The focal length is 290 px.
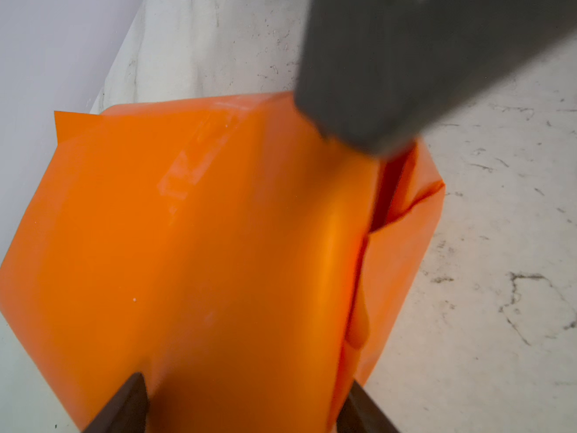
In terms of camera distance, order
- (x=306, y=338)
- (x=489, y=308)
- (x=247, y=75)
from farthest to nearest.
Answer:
(x=247, y=75) → (x=489, y=308) → (x=306, y=338)

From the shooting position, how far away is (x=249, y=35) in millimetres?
264

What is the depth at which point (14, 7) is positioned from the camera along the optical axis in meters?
0.29

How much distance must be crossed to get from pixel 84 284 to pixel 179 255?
5.6cm

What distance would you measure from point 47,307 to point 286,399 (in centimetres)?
12.8

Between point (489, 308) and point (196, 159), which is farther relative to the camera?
point (489, 308)

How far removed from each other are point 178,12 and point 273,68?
19.6cm

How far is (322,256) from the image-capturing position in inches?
2.91

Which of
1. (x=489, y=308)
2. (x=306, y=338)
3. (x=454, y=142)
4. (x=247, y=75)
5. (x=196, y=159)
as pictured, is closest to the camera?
(x=306, y=338)

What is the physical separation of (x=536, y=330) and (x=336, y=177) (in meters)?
0.10

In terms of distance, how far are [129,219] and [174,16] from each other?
320mm

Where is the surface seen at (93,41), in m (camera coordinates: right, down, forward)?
(-0.260, -0.218, 0.364)

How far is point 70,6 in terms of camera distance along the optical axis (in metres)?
0.34

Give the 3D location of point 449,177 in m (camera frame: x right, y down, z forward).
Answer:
(0.076, -0.017, 0.157)

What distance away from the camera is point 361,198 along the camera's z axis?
7.7cm

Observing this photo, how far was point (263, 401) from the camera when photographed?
7.2 centimetres

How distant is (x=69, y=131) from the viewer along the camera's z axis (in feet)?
0.53

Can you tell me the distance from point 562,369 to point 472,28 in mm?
133

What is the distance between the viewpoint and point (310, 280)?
0.241ft

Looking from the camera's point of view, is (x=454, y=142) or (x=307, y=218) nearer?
(x=307, y=218)

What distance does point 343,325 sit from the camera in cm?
7.3

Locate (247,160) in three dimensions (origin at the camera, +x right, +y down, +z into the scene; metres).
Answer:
(-0.014, -0.017, 0.096)
